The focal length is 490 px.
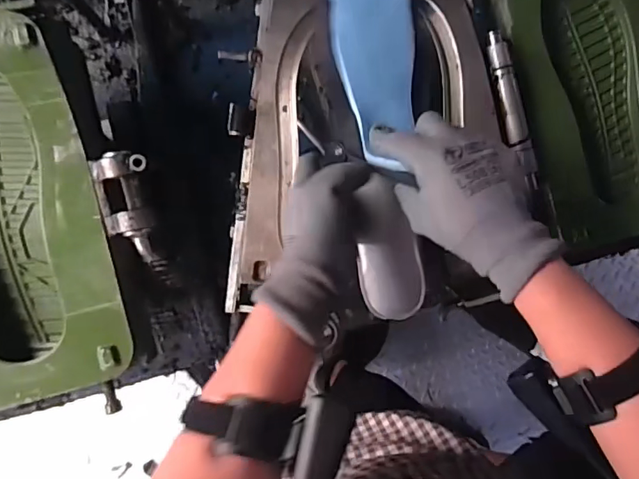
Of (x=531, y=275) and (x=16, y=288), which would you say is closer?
(x=531, y=275)

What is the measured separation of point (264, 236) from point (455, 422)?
42.28 inches

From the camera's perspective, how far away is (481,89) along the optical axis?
1.522 ft

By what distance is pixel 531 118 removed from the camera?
1.569ft

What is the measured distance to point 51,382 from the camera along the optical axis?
1.610ft

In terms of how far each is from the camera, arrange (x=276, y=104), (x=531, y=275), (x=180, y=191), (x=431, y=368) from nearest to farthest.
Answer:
(x=531, y=275)
(x=276, y=104)
(x=180, y=191)
(x=431, y=368)

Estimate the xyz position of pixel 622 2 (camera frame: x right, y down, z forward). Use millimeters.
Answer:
(337, -265, 482)

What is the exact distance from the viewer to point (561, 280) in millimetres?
327

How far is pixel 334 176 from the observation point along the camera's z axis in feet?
1.246

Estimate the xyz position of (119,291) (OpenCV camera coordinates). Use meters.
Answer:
(-0.177, 0.045, 0.488)

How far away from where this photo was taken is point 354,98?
429 millimetres

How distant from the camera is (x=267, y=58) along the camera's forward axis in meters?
0.478

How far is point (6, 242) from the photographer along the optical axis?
0.518 metres

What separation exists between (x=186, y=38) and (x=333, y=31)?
274mm

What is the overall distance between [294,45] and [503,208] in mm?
265

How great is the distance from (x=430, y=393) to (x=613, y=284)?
0.640 meters

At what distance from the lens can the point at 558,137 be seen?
479 mm

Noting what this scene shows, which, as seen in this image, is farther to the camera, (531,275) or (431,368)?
(431,368)

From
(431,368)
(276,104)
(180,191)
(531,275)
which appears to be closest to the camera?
(531,275)

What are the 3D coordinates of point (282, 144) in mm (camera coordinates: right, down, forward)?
(-32, -94, 483)

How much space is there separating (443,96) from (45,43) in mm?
359

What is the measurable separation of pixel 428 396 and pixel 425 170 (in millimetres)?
1117

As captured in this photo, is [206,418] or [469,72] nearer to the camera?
[206,418]
